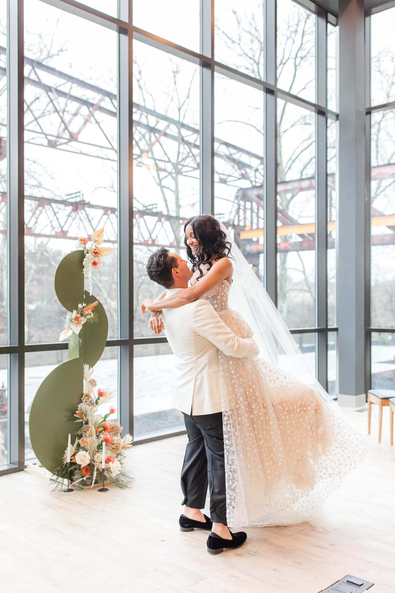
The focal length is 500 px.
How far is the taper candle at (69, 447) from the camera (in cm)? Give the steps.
Opposite edges: (69, 433), (68, 463)
Actual size: about 20.0 cm
Size in pixels = sqrt((69 - 68)^2 + (463 - 433)^2) = 30 px
Distance from the camera = focal length * actual size / size in pixels = 500 * 20.0 / 30 = 333.3 cm
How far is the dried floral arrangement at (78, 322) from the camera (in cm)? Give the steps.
Opposite edges: (98, 302), (68, 341)
Actual size: about 34.2 cm
Size in pixels = sqrt((98 - 68)^2 + (341 - 302)^2) = 49 px
Distance from the camera = focal length * actual size / size in pixels = 500 * 34.2 / 49 = 349.0 cm
